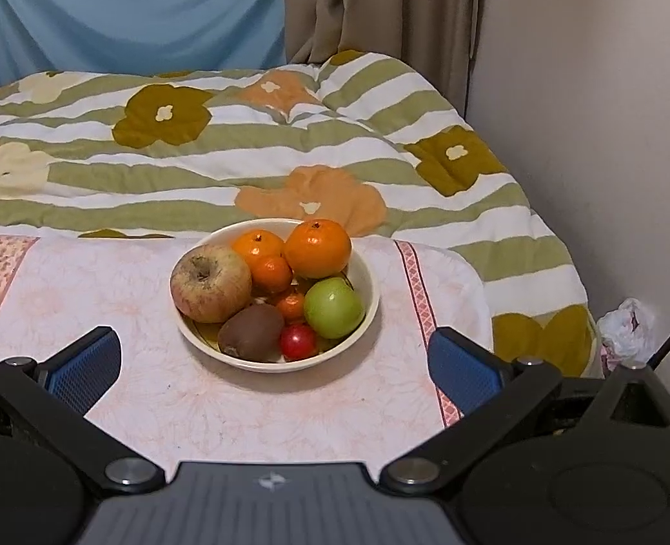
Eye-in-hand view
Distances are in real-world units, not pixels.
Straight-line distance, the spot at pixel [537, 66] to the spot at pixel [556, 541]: 1.32 m.
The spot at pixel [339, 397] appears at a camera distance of 0.41 m.
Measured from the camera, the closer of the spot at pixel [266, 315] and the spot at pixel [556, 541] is the spot at pixel [556, 541].
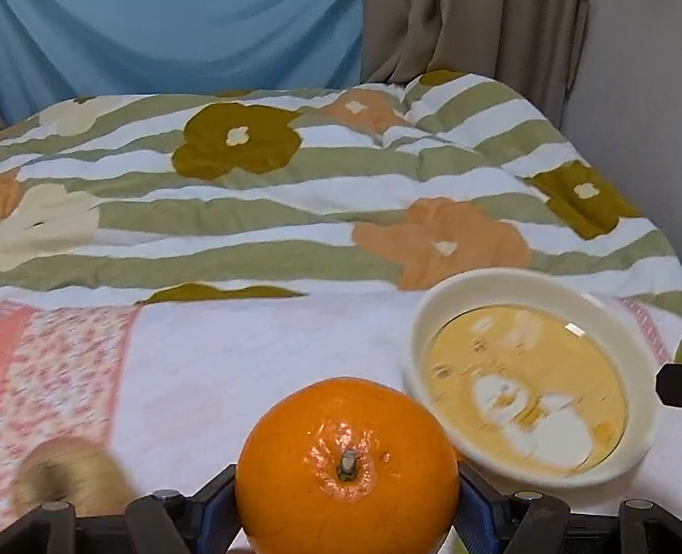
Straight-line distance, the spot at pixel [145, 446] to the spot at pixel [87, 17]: 1.41 m.
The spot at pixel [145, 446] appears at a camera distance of 0.31 m.
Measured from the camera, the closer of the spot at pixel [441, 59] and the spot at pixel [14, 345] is the spot at pixel [14, 345].
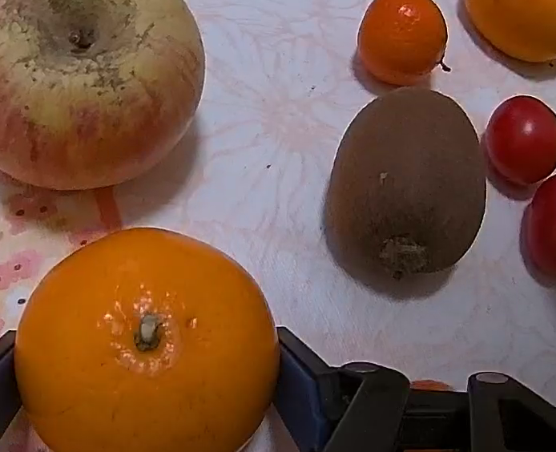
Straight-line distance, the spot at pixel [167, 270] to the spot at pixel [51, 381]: 0.03 m.
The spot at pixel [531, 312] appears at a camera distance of 0.19 m.
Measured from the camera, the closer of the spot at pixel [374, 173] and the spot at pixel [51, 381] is the spot at pixel [51, 381].
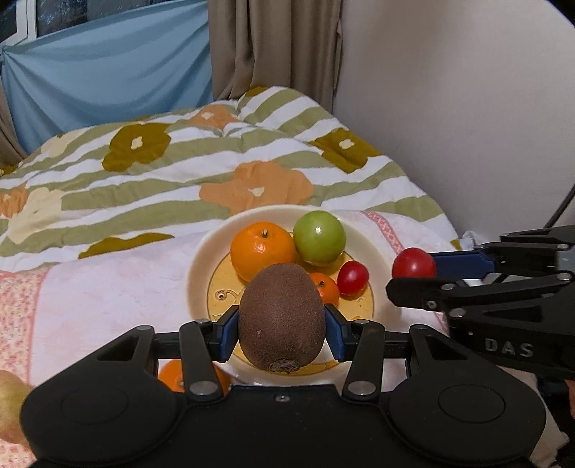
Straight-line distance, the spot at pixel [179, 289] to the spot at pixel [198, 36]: 1.32 m.
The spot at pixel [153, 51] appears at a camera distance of 0.92 m.
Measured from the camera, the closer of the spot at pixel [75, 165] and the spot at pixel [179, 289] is the spot at pixel [179, 289].
